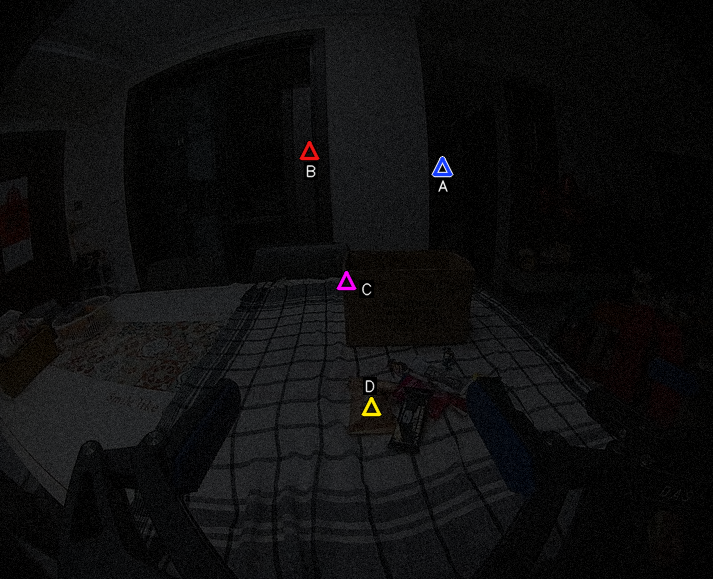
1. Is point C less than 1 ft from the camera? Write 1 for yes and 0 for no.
0
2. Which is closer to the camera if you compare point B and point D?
Point D
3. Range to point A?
About 11.6 ft
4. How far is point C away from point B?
About 4.6 ft
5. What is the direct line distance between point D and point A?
About 13.4 ft
